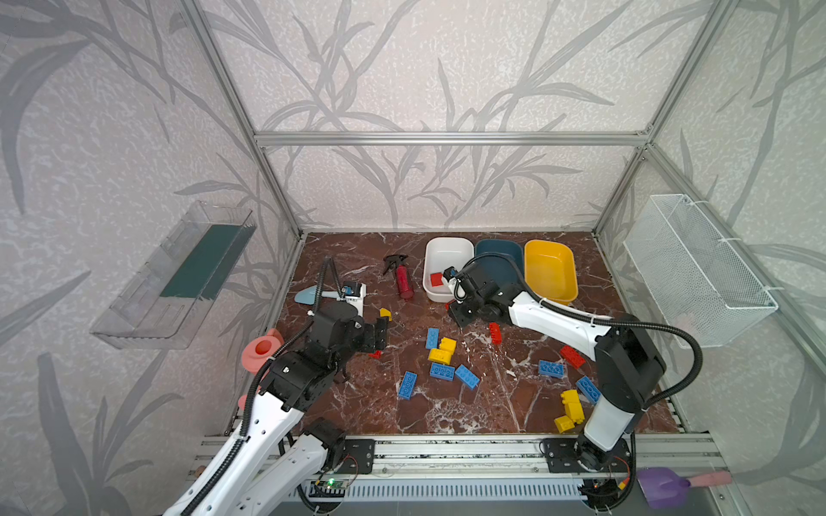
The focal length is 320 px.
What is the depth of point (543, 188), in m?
1.139
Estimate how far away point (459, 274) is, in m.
0.710
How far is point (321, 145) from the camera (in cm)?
99.9
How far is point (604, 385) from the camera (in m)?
0.495
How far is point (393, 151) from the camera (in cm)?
101.7
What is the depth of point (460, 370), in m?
0.873
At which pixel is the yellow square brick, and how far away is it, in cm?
(446, 343), 91.1 cm
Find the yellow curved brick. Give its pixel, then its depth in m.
(441, 356), 0.892 m
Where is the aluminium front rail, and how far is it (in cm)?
(507, 467), 73.8 cm
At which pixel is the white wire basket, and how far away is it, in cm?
(695, 297), 79.3 cm
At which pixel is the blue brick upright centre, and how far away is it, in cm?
(432, 336), 95.0 cm
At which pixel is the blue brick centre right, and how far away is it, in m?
(469, 379), 0.860 m
